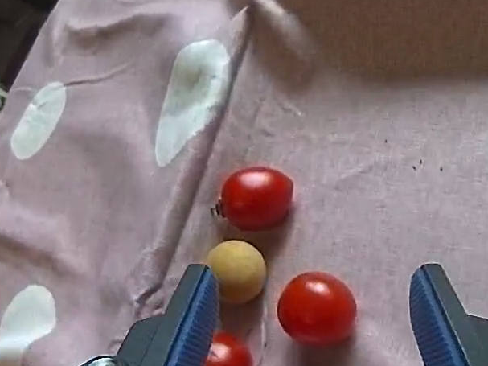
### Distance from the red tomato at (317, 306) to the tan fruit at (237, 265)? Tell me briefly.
About 42 mm apart.

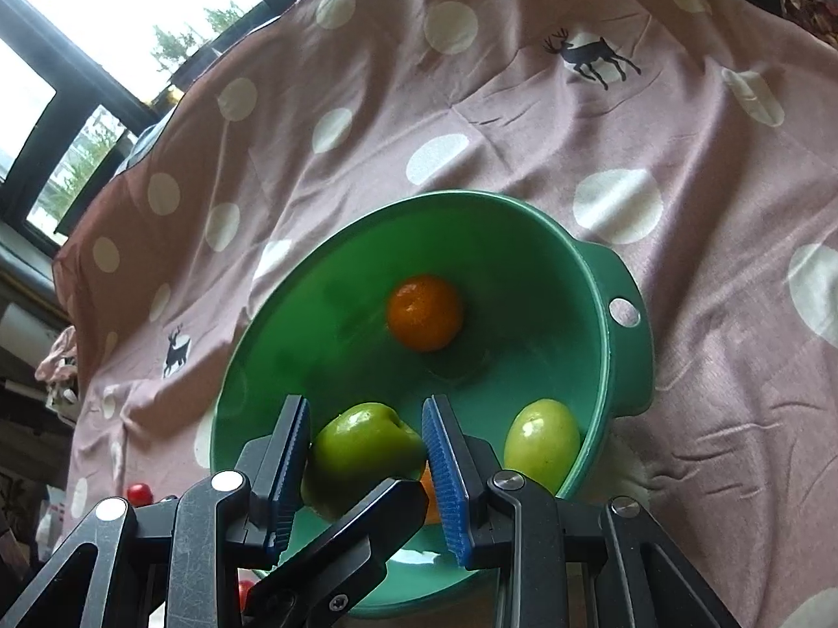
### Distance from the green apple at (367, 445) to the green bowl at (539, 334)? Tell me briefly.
About 133 mm apart.

